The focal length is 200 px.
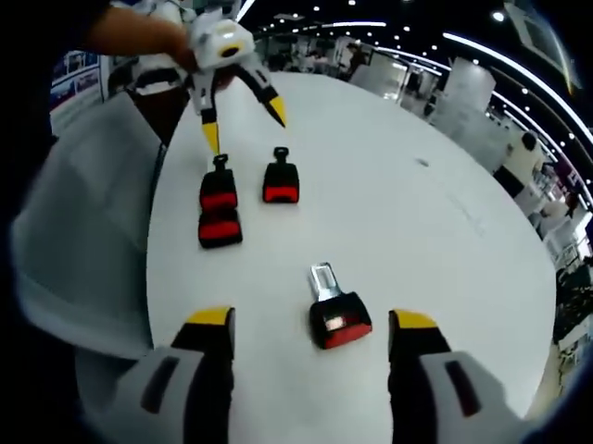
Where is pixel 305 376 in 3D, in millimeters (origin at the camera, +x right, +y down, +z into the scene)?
(2, 134, 138)

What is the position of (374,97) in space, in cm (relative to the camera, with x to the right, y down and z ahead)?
(45.8, -82.0, 98.7)

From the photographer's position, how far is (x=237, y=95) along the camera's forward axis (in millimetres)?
673

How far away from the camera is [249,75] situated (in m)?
0.210

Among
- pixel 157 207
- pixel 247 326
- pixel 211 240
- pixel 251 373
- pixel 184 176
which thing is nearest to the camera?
pixel 251 373

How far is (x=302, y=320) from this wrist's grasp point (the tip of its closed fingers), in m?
0.056

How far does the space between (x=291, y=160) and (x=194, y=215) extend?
198mm

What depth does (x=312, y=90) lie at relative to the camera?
83.6cm

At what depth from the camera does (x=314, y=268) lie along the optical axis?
8.18 inches

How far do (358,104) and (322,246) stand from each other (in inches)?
32.11

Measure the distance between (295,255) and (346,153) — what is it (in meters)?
0.275

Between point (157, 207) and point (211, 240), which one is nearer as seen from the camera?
point (211, 240)

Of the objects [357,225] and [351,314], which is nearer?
[351,314]

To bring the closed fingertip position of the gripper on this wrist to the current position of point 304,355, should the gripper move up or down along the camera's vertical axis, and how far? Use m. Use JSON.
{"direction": "down", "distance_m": 0.057}

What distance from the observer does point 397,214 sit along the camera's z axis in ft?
0.935

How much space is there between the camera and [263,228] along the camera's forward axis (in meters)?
0.239

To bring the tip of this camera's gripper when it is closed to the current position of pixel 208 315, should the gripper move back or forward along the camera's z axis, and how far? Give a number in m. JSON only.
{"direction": "back", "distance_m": 0.038}

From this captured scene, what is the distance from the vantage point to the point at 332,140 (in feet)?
1.401

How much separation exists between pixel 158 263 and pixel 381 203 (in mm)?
328

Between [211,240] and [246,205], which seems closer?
[211,240]

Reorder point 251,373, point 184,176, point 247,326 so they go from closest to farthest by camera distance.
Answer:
point 251,373 → point 247,326 → point 184,176

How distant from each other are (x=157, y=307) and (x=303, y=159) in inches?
12.96

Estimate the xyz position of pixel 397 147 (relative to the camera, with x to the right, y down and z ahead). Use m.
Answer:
(0.265, -0.220, 0.467)

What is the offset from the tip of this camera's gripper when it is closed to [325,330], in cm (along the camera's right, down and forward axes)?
(1.5, 2.5, 2.0)

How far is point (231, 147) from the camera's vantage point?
36.1cm

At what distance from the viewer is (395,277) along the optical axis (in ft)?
0.701

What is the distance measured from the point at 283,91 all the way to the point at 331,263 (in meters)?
0.882
